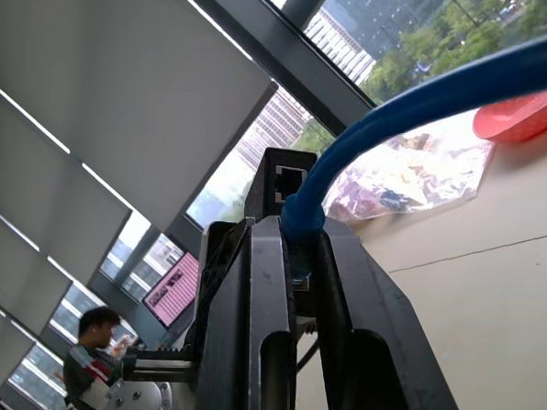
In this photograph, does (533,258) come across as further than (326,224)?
Yes

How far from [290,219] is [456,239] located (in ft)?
1.29

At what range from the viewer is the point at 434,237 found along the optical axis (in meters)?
0.46

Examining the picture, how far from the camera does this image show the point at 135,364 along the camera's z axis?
6.10 inches

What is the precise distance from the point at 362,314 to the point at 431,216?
477mm

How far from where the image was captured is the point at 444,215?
474 mm

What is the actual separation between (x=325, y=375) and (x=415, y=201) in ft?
1.65

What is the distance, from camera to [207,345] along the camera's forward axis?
2.38 inches

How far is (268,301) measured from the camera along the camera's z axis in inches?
2.50

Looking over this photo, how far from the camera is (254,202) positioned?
0.16 m

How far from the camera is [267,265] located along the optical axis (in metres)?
0.07

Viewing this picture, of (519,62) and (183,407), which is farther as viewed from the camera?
(183,407)

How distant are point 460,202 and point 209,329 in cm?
47.2

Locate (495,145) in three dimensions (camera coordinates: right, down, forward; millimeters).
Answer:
(290, -78, 477)

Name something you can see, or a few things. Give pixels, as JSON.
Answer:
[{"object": "blue Ethernet cable", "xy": [418, 105]}]

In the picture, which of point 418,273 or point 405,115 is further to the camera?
point 418,273

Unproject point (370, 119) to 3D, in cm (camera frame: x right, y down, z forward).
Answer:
(1.7, -1.5, 6.3)

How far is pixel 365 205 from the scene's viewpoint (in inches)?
24.30
